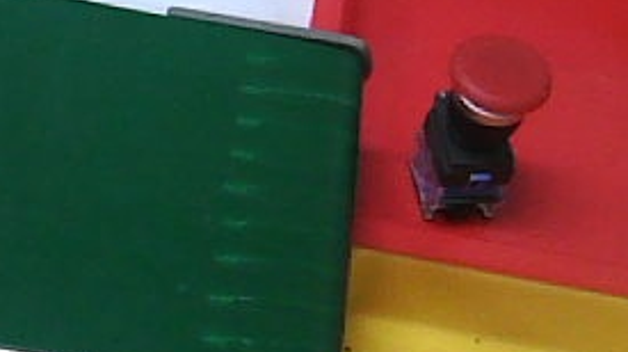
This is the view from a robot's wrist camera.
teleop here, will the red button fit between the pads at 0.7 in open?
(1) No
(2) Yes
1
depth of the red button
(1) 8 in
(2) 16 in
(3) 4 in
2
